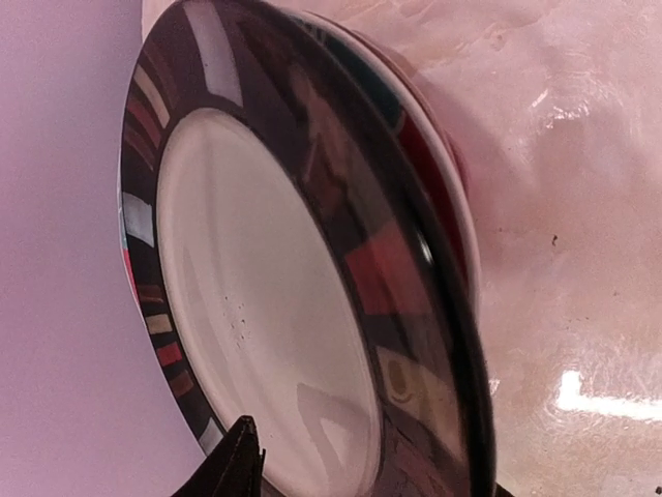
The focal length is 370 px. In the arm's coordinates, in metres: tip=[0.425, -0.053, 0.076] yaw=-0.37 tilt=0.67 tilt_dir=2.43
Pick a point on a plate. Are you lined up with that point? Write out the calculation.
Plate: pixel (265, 235)
Where the gripper would land, going straight down: (431, 336)
Gap right in the image: about -0.057 m
Gap up in the image: about 0.043 m
Image right, in the arm's axes = (cos(yaw), sin(yaw)) = (cos(-0.37), sin(-0.37)) = (0.932, -0.362)
Image up, in the arm's axes = (-sin(yaw), cos(yaw)) = (0.362, 0.932)
Move = gap right * image right + gap up * image up = -0.057 * (0.932, -0.362) + 0.043 * (0.362, 0.932) = (-0.038, 0.061) m
New position = tip + move = (0.425, -0.053) + (-0.038, 0.061) = (0.387, 0.008) m
Length of the move = sqrt((-0.038)^2 + 0.061^2) = 0.072 m
Lined up (within 0.02 m)? 0.072 >= 0.02, so no
